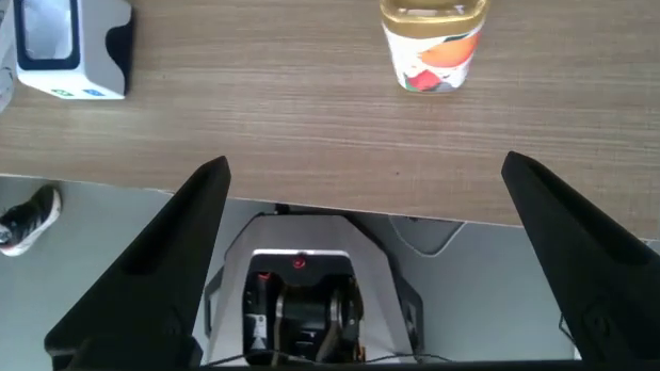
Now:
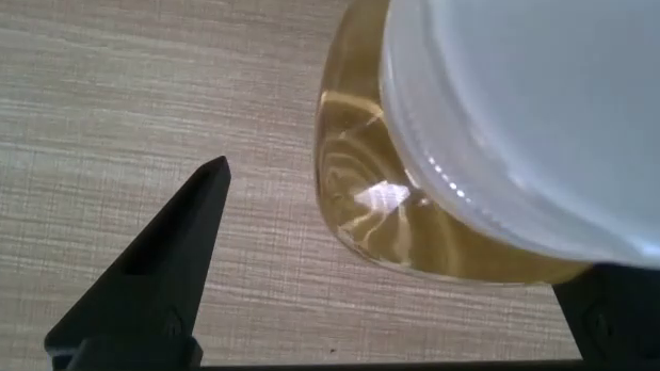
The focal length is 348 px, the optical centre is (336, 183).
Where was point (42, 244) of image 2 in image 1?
[220, 129]
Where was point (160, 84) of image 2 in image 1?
[279, 28]
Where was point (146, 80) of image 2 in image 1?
[271, 27]
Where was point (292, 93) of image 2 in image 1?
[359, 22]
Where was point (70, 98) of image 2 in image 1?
[229, 44]
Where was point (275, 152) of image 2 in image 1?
[350, 60]
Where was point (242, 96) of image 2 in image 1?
[328, 28]
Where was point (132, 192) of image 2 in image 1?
[268, 93]
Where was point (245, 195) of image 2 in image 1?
[334, 88]
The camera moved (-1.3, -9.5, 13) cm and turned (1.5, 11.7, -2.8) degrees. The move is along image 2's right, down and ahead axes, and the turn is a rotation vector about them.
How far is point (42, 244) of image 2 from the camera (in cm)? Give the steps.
In image 1: (220, 129)
Lens distortion: small
With the camera's turn undone = (220, 129) rotated by (-1.5, -11.7, 2.8) degrees = (138, 126)
Disparity in y = 126 − 244 = -118 px
Pixels from centre = 126 − 183 = -57 px
Depth = (focal length × move down − pixels from centre × move ahead) ÷ disparity = (348 × (-9.5) − (-57) × 13) ÷ (-118) = (-3306 − (-741)) ÷ (-118) = -2565 ÷ (-118) = 21.7 cm
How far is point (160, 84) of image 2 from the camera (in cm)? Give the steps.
In image 1: (279, 28)
Lens distortion: small
With the camera's turn undone = (279, 28) rotated by (-1.5, -11.7, 2.8) degrees = (212, 26)
Disparity in y = 26 − 84 = -58 px
Pixels from centre = 26 − 183 = -157 px
Depth = (focal length × move down − pixels from centre × move ahead) ÷ disparity = (348 × (-9.5) − (-157) × 13) ÷ (-58) = (-3306 − (-2041)) ÷ (-58) = -1265 ÷ (-58) = 21.8 cm
